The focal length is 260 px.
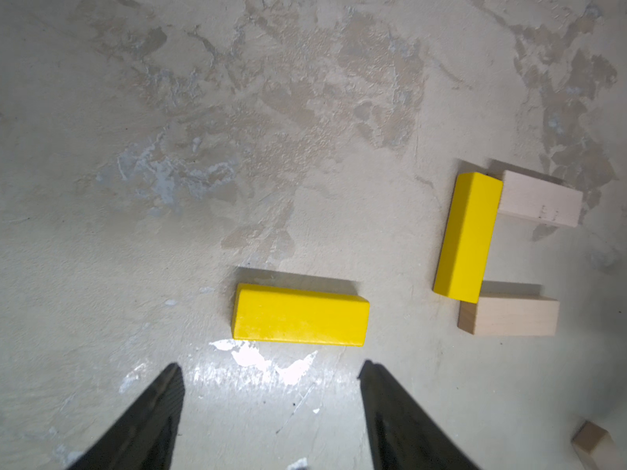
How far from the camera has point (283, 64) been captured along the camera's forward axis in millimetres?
170

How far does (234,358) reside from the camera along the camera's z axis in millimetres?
174

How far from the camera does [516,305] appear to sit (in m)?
0.242

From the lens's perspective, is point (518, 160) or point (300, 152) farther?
point (518, 160)

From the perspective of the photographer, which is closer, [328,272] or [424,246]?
[328,272]

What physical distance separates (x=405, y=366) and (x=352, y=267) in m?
0.090

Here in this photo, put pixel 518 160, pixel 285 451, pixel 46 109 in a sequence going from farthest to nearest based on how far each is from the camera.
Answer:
pixel 518 160
pixel 285 451
pixel 46 109

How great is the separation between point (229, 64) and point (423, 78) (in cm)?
14.5

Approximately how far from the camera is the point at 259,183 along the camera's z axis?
0.170 m

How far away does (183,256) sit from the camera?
0.515ft

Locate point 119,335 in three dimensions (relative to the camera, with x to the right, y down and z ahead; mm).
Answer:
(-117, 57, 146)

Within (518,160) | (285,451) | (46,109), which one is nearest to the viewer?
(46,109)

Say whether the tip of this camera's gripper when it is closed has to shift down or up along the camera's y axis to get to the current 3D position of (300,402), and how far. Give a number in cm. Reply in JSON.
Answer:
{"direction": "down", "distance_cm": 6.5}

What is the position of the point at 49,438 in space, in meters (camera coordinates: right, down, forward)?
(-0.154, 0.111, 0.137)

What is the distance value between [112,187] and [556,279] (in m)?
0.373

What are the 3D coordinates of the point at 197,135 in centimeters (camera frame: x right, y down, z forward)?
(-7.3, -5.8, 15.4)

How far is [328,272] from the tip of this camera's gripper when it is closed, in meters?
0.104

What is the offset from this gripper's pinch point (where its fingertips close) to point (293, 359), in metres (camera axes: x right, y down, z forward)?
(-0.004, 0.035, 0.094)

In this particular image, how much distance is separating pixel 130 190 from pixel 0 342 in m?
0.104

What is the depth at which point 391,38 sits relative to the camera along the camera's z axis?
19.7cm

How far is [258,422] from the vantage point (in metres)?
0.183

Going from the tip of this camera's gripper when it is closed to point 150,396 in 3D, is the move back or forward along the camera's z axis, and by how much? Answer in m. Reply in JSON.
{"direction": "back", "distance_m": 0.024}

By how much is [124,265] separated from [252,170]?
9.5 centimetres

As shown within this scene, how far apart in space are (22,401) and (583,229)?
45.5cm

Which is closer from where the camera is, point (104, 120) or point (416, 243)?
point (104, 120)

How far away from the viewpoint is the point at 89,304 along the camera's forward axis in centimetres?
14.0

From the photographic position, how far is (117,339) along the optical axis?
14.6cm
